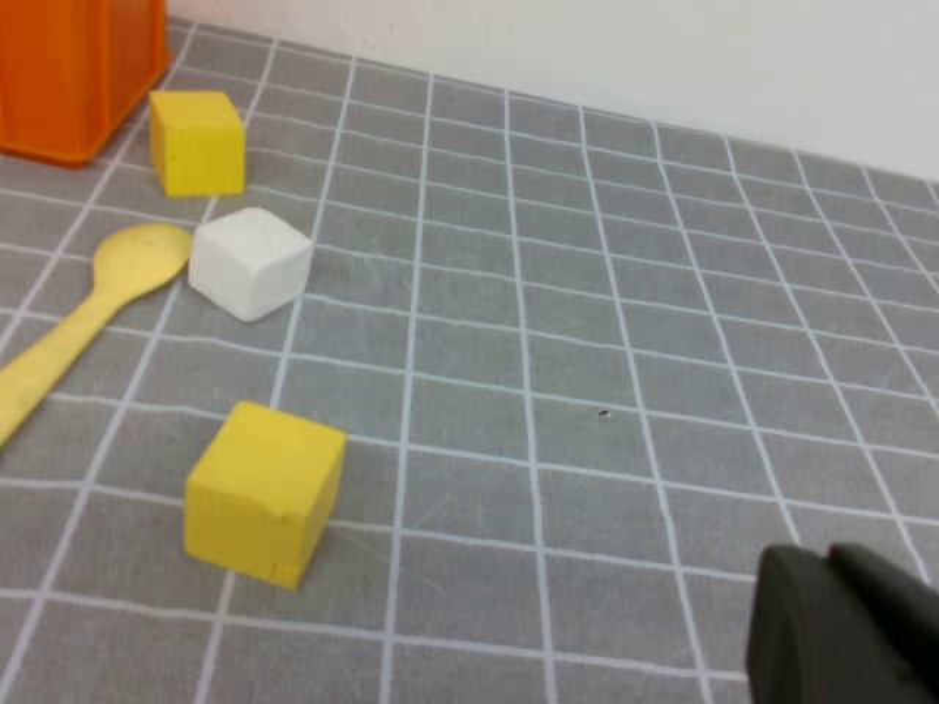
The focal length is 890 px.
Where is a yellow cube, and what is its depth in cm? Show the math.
Location: (261, 487)
Edge pixels: (234, 570), (287, 414)
Apparent size = sqrt((287 - 234)^2 + (570 - 414)^2) = 165 px
Physical size: about 4.8 cm
Distance from the camera = focal length * physical size / apparent size = 890 * 4.8 / 165 = 25.9 cm
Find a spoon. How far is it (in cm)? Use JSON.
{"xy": [135, 260], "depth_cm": 34.9}
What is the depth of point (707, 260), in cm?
46.6
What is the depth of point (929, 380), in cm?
42.3
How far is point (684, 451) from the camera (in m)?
0.350
